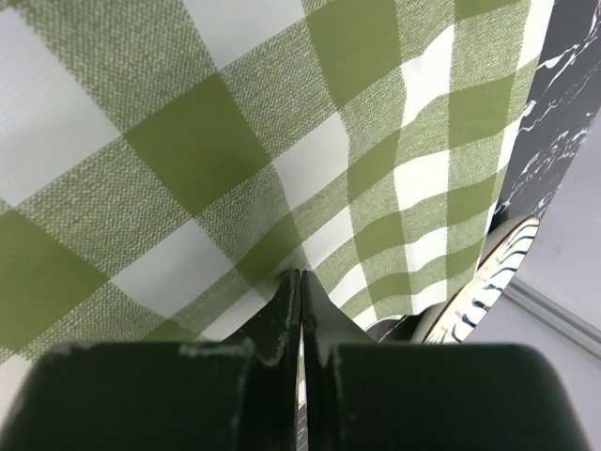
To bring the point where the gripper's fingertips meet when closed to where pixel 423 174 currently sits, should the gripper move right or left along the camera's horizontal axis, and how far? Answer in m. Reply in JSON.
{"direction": "right", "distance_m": 0.053}

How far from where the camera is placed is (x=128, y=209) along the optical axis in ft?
0.269

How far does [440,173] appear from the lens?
160mm

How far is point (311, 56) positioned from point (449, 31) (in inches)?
2.06

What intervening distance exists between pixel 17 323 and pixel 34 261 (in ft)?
0.052

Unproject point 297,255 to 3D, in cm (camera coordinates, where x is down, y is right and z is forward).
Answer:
(1.0, -0.3, 14.3)

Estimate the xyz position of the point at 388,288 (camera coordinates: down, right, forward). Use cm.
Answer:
(3.4, 4.9, 21.4)

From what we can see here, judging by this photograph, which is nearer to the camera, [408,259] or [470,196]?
[470,196]

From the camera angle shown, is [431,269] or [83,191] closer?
[83,191]

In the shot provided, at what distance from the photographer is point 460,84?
0.428ft

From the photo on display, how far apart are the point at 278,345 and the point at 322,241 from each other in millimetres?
79

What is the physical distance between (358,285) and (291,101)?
4.86 inches

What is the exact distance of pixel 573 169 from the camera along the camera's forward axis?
41.8 cm

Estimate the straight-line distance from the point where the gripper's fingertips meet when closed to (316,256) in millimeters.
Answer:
12

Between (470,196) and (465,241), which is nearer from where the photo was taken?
(470,196)

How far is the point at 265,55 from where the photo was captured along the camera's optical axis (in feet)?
0.279

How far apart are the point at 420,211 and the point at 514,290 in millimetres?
499

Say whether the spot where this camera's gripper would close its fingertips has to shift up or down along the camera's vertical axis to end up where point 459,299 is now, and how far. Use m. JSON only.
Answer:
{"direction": "down", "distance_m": 0.052}

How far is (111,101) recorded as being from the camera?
0.230ft

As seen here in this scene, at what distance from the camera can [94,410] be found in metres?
0.031

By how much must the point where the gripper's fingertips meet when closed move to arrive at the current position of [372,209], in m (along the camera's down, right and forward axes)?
(-0.028, 0.031, 0.011)

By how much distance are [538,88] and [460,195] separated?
0.368 ft

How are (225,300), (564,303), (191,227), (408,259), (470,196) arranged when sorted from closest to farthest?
(191,227)
(225,300)
(470,196)
(408,259)
(564,303)

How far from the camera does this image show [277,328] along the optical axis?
88 mm

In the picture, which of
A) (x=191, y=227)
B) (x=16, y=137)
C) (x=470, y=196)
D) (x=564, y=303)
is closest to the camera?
(x=16, y=137)

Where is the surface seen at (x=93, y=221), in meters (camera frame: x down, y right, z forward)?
(-0.002, -0.045, 0.078)

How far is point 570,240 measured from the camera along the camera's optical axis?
0.471 meters
